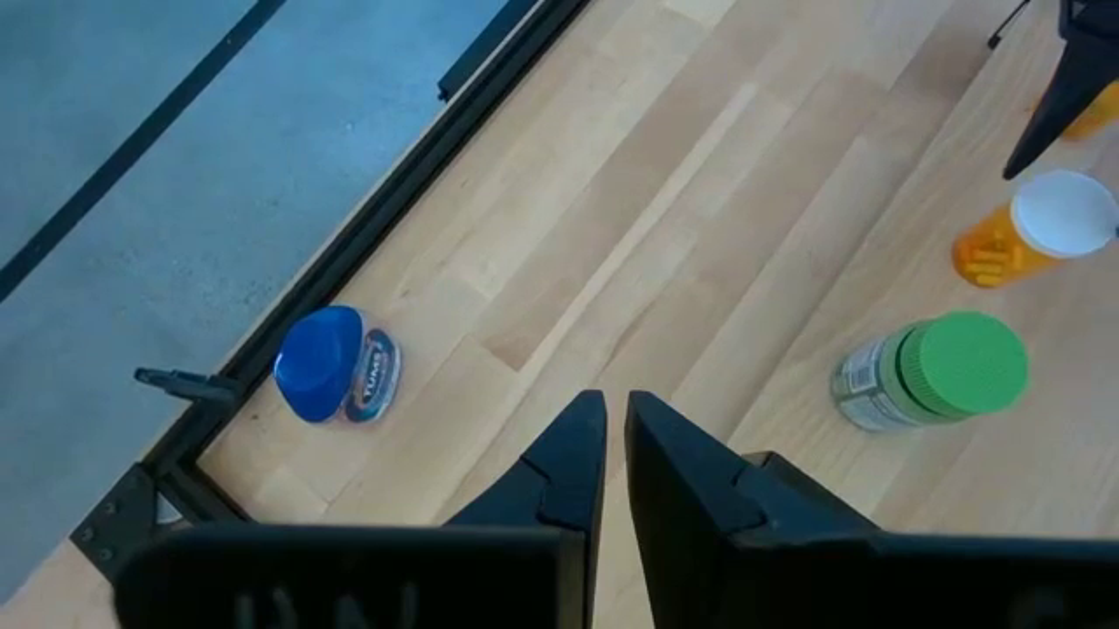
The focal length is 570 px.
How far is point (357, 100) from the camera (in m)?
1.44
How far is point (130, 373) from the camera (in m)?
1.31
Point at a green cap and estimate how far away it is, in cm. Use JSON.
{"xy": [966, 364], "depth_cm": 23.8}
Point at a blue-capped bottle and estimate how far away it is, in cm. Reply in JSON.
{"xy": [336, 367], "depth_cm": 31.8}
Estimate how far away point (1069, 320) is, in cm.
33.1
